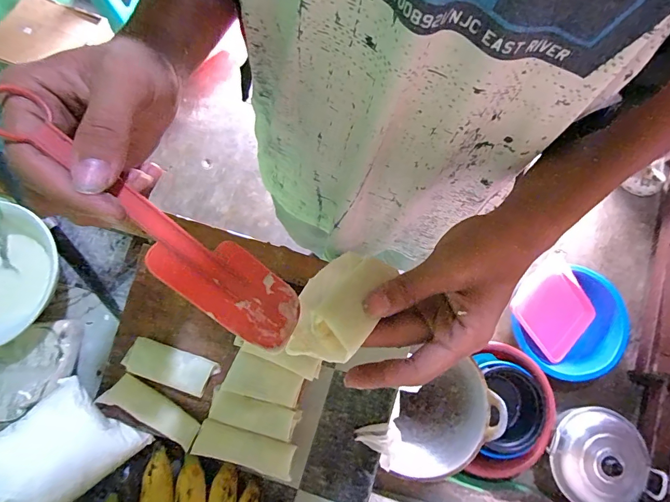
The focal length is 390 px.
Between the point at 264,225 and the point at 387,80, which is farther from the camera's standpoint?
the point at 264,225

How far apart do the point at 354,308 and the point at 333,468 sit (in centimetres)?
27.6

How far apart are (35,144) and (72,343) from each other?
348 millimetres

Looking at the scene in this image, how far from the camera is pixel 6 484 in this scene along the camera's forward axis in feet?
1.123

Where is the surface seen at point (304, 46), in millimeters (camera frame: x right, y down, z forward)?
(-18, -130, 249)

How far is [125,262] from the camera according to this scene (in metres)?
0.492

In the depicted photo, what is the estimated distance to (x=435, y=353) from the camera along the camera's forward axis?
253mm

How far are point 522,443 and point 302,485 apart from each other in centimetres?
91.1

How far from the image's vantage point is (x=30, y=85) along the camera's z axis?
20.4 cm

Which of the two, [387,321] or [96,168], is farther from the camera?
[387,321]

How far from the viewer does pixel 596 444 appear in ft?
3.404

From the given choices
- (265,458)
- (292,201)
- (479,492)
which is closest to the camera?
(265,458)

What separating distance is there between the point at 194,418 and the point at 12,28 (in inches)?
52.73

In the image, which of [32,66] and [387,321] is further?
[387,321]

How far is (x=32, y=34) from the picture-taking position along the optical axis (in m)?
1.180

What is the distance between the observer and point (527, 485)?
1.122 meters

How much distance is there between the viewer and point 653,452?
106.7 cm

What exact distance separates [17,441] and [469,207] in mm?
473

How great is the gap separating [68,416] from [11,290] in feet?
0.564

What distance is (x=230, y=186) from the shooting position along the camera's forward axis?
4.551ft

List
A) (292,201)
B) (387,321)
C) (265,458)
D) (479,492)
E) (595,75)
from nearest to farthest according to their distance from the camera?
(595,75) → (387,321) → (265,458) → (292,201) → (479,492)

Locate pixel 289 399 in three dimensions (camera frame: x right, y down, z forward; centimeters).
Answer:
(-4.7, 15.6, 41.5)

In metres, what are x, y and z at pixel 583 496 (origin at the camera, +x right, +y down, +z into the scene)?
(0.663, 0.653, 1.002)
